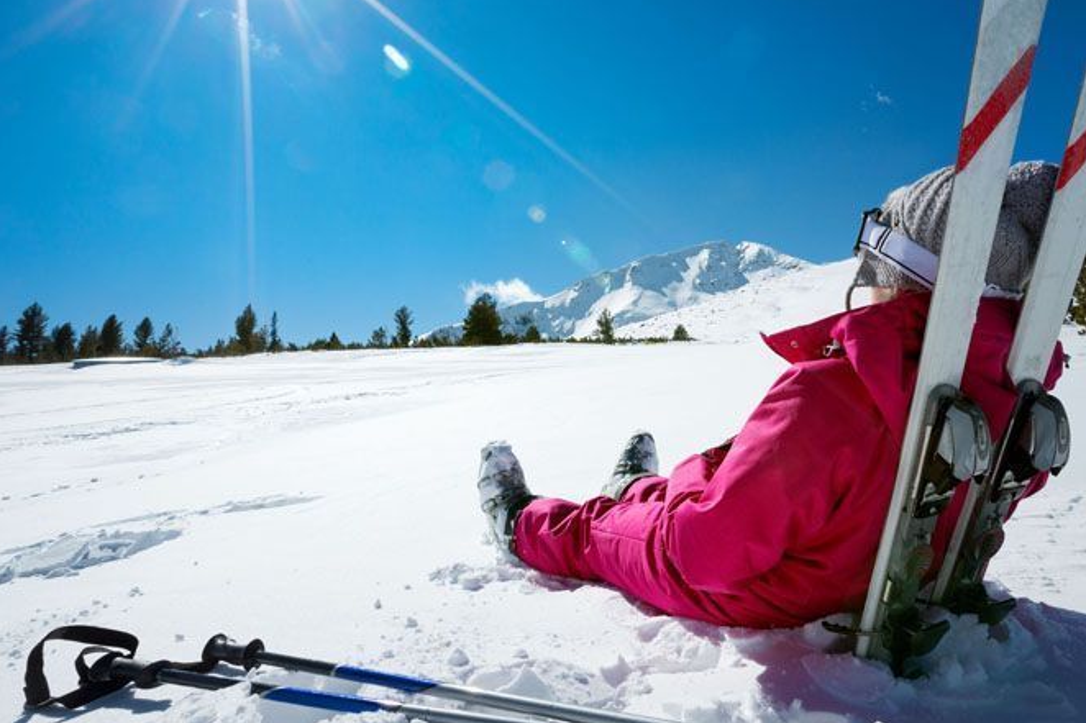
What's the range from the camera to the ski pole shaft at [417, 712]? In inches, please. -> 32.0in.
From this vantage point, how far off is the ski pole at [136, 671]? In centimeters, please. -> 94.3cm.
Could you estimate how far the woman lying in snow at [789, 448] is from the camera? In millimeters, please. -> 929mm.
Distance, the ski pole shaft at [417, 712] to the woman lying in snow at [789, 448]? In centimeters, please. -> 53.8cm.
